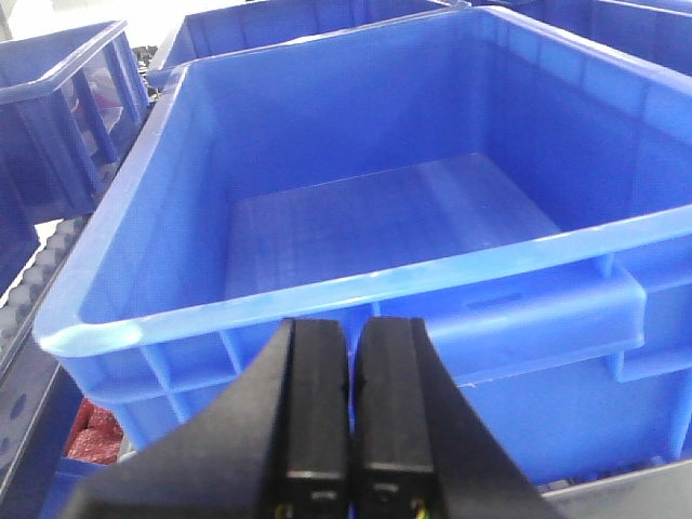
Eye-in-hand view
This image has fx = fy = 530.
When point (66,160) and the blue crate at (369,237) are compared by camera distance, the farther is point (66,160).
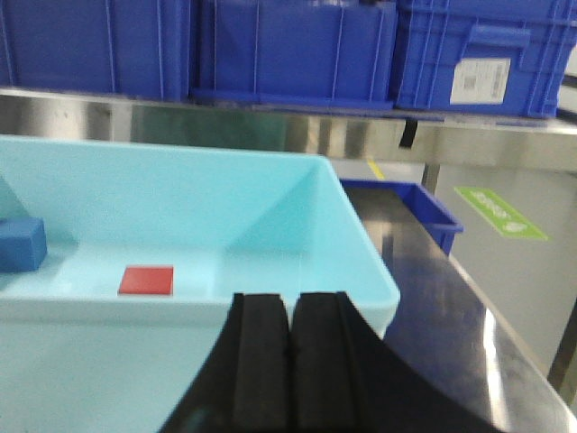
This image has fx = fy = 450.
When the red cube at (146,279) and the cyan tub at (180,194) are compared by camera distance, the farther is the cyan tub.
